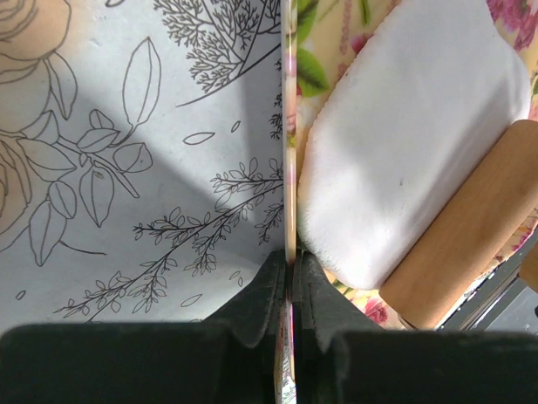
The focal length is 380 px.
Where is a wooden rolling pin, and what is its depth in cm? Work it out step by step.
Pixel: (526, 161)
Edges: (451, 199), (504, 243)
Size in pixels = √((504 - 451)² + (243 - 199)²) = 69 px
Real size ≈ 3.2 cm
Depth = focal length · real size / size in pixels = 380 · 3.2 / 69 = 17.6 cm
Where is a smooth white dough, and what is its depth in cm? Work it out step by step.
Pixel: (431, 95)
Edges: (304, 243), (493, 24)
Size in pixels = √((493 - 304)² + (243 - 24)²) = 289 px
Real size ≈ 10.9 cm
Depth = focal length · real size / size in pixels = 380 · 10.9 / 289 = 14.3 cm
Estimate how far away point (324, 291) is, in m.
0.099
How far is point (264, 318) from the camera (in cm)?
8.0
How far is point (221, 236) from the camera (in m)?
0.128
